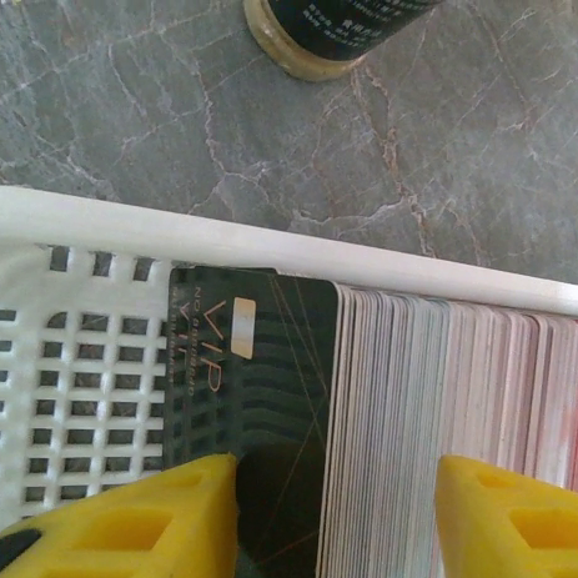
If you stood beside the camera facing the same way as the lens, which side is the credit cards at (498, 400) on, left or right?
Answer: right
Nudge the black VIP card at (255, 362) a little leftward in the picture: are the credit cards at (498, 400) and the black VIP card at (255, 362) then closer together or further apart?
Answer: further apart
